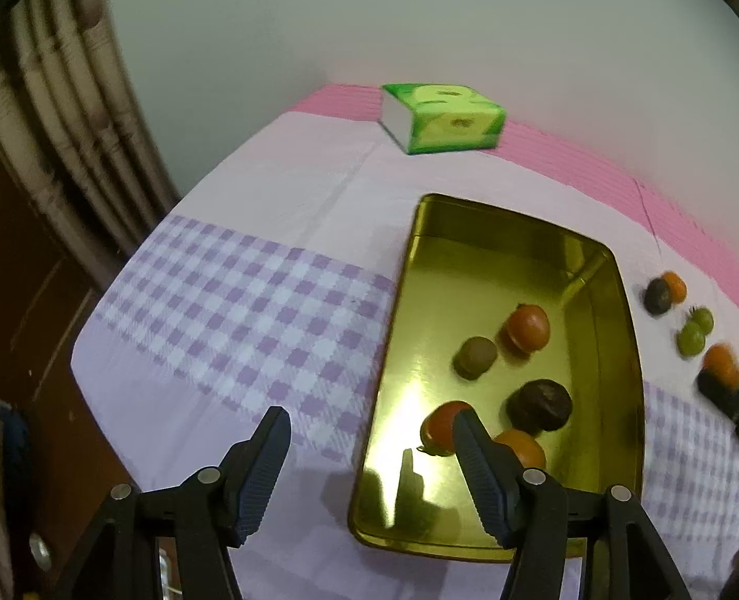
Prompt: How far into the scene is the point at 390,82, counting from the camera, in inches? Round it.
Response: The depth is 18 in.

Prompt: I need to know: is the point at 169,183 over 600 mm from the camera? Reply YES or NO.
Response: YES

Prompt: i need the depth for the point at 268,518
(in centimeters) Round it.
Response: Estimated at 15 cm.

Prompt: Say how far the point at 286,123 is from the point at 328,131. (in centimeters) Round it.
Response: My estimate is 7 cm.

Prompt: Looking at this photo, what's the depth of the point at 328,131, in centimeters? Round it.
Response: The point at 328,131 sits about 38 cm away.

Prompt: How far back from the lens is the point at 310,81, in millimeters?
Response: 500 mm, roughly.

